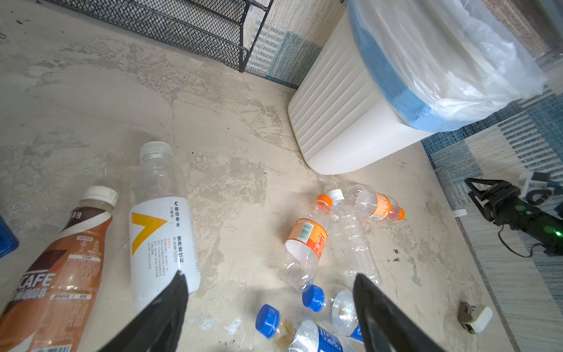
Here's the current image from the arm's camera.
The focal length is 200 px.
the white-label bottle @ (161, 238) horizontal offset from tool tip: Left by 112 millimetres
the brown bottle @ (61, 267) axial distance ahead of gripper: 66 millimetres
the white-label bottle @ (161, 238) forward offset from the fingertips along the approach axis: 95 millimetres
side shift to align with the brown bottle @ (61, 267): Left by 192 millimetres
